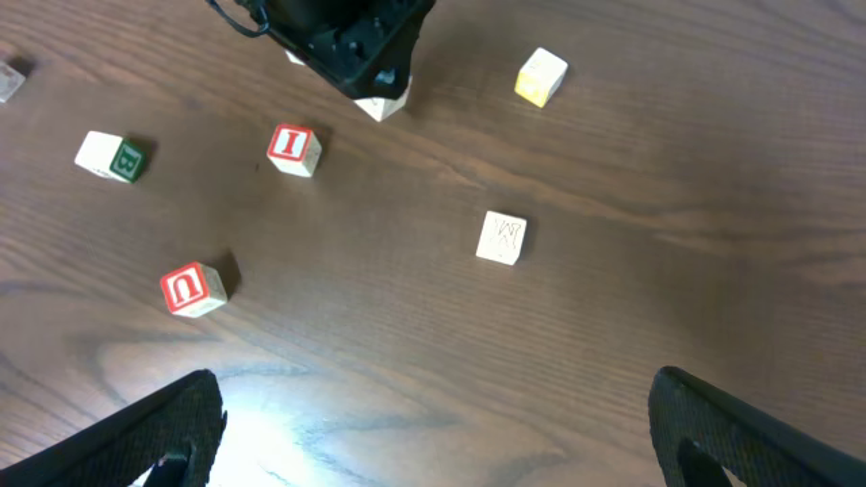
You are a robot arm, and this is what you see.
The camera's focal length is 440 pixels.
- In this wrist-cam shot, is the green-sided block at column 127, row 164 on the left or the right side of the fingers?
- Left.
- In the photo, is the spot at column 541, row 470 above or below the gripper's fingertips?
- Below.
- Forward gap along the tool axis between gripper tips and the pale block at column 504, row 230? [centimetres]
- Approximately 22.8 cm.
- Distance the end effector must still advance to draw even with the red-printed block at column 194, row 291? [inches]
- Approximately 8.0 in.
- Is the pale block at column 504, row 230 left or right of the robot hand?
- Right.
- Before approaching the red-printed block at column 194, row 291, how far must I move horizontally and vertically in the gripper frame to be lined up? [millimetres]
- Left by 173 mm, then down by 95 mm.
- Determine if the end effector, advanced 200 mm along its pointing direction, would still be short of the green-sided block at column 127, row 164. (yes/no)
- Yes.
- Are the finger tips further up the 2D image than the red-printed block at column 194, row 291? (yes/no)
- No.
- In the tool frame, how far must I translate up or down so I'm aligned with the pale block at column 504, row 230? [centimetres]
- Down by 5.7 cm.
